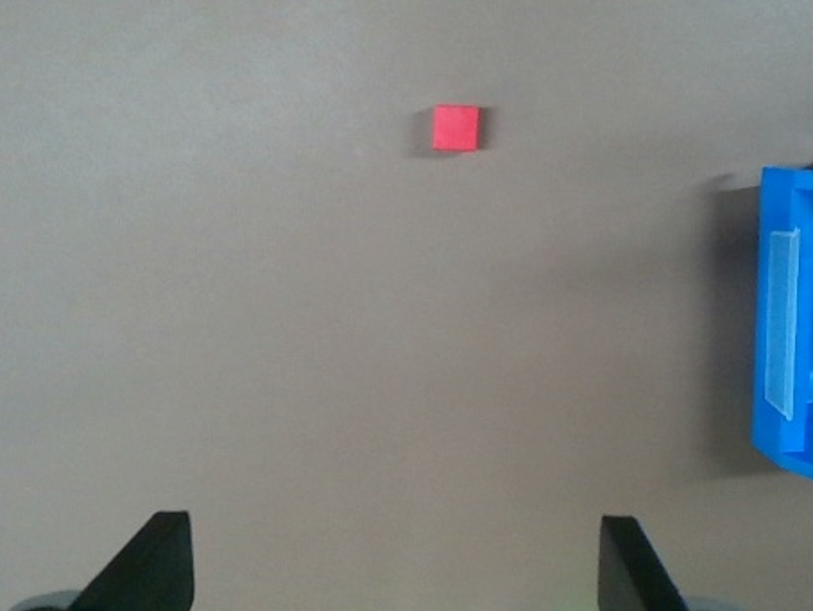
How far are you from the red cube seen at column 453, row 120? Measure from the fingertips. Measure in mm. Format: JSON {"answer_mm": 434}
